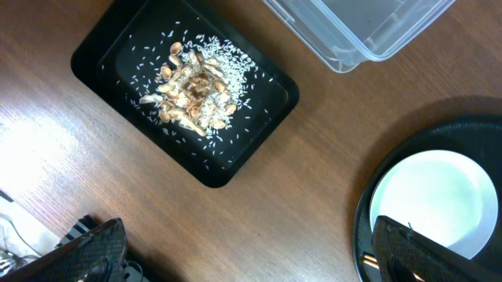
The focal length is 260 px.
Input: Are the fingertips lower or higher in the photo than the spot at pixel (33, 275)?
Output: higher
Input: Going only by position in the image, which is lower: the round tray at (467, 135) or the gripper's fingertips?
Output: the gripper's fingertips
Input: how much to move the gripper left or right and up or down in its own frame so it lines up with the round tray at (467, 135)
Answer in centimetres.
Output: right by 32.3; down by 8.6
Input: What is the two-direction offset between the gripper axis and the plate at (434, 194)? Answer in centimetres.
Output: right by 27.9; down by 17.0
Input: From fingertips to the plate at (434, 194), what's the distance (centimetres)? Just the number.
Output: 40.6
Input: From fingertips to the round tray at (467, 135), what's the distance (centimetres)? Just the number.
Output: 43.1
